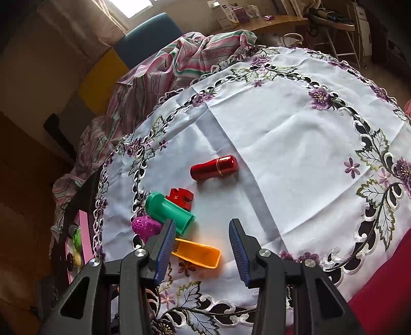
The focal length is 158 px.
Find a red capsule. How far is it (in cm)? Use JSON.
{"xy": [212, 167], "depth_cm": 22.6}
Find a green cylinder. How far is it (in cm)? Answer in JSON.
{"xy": [168, 212], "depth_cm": 20.7}
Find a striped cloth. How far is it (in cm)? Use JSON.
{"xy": [179, 59], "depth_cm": 40.8}
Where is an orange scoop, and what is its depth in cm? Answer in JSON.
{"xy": [198, 253], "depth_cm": 18.2}
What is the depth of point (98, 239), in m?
0.322
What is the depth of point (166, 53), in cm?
47.1
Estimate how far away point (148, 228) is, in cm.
22.5
